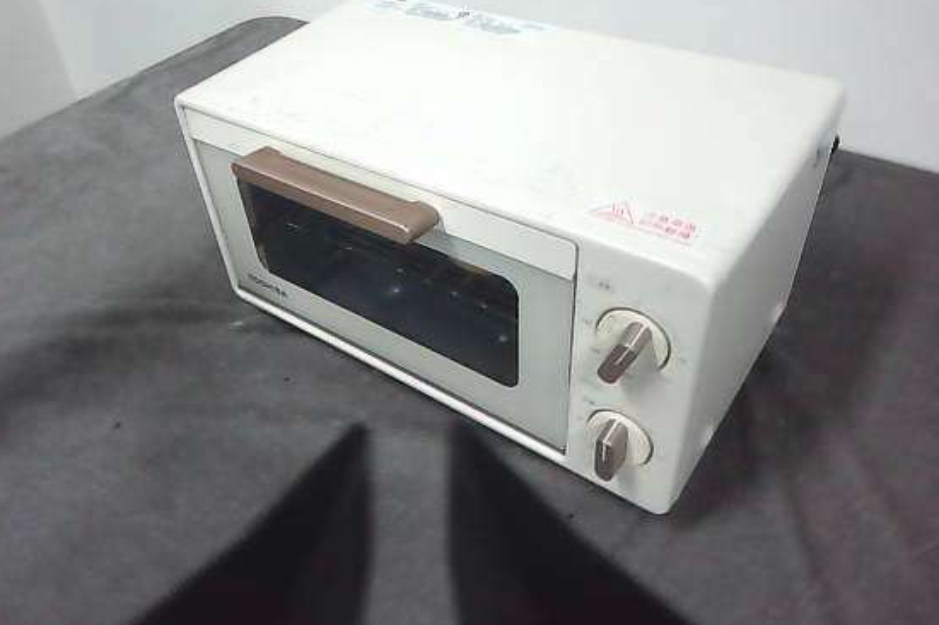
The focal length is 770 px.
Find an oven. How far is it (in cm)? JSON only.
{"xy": [564, 113], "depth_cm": 44.8}
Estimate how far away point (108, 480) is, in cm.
52.1
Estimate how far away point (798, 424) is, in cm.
51.3
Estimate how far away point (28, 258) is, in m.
0.723
